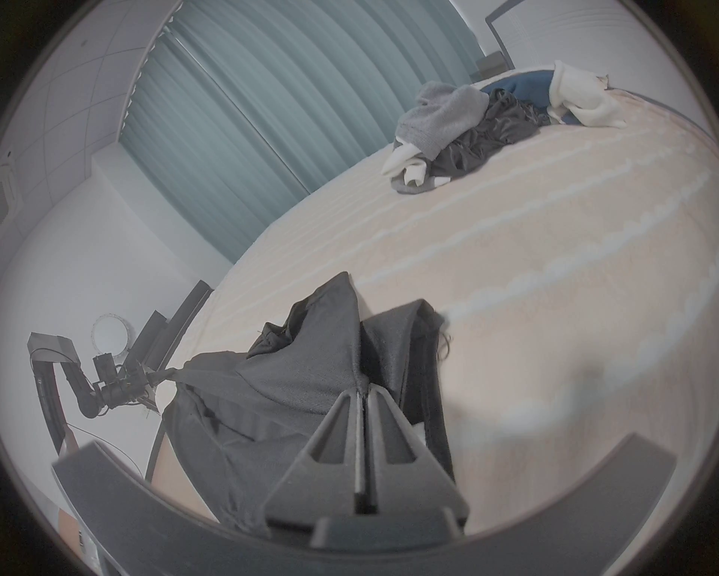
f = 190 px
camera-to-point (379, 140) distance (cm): 119.7
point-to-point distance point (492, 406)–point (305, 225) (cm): 66.2
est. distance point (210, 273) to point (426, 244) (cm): 274.9
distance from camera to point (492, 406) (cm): 7.8
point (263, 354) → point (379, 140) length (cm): 153.6
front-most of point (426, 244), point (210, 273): point (426, 244)
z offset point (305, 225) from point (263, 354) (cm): 43.3
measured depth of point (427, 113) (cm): 21.2
